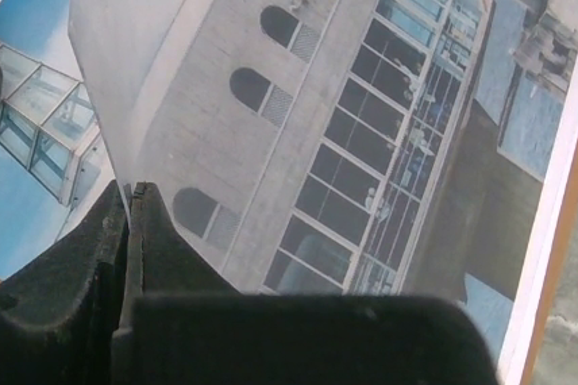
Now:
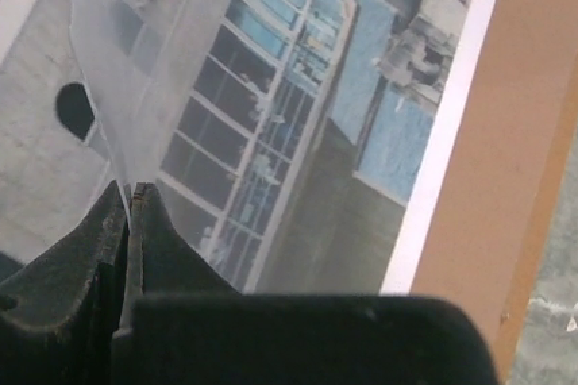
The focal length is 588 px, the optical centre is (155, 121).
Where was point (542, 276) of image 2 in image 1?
[561, 294]
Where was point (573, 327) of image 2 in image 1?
out of view
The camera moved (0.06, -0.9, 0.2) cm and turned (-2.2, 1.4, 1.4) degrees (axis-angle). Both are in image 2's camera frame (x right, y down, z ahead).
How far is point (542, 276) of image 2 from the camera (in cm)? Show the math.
In image 1: (561, 294)
Lens distortion: too large to triangulate
Depth by eye ≈ 30.0 cm
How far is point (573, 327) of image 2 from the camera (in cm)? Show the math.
In image 1: out of view, so can't triangulate
Depth by eye ≈ 30.2 cm
